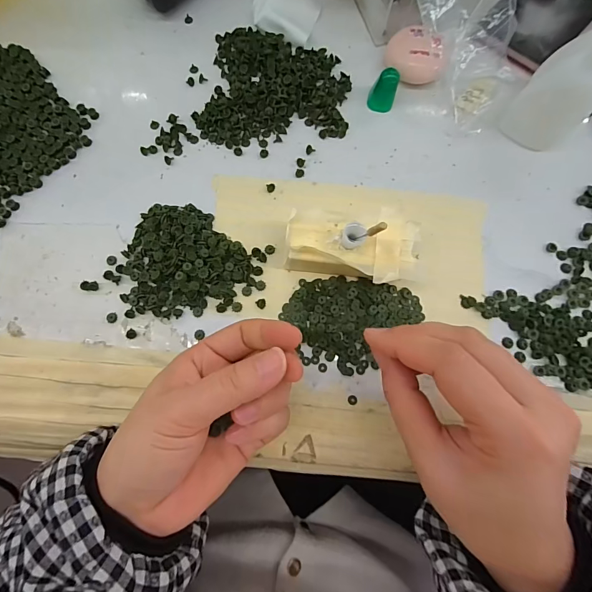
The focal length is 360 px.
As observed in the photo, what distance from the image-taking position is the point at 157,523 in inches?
7.22

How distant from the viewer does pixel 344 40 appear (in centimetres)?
29.7

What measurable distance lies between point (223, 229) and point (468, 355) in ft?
0.576

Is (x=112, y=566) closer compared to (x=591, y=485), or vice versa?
(x=112, y=566)

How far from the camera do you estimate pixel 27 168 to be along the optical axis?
25.5 cm

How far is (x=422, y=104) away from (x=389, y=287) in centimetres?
15.3

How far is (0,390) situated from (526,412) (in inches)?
11.63

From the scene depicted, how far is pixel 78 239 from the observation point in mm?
255

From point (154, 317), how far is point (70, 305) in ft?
0.206

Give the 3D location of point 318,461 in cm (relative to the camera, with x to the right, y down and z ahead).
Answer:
(1.2, 10.3, 24.3)

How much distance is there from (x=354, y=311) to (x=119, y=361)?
16.4 cm

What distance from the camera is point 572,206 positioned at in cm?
28.4

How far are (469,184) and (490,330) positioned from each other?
0.355 ft

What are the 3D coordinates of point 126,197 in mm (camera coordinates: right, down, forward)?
(-132, -77, 261)

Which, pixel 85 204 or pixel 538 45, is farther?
pixel 538 45

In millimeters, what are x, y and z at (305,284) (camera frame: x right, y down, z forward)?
(5, -10, 260)

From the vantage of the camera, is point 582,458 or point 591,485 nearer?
point 591,485

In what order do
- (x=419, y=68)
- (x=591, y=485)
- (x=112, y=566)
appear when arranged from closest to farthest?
(x=112, y=566)
(x=591, y=485)
(x=419, y=68)

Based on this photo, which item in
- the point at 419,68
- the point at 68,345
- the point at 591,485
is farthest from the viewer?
the point at 419,68

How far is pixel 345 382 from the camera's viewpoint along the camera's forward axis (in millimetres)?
252

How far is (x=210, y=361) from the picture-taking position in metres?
0.209

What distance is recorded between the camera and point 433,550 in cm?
21.3

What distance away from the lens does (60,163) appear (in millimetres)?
260
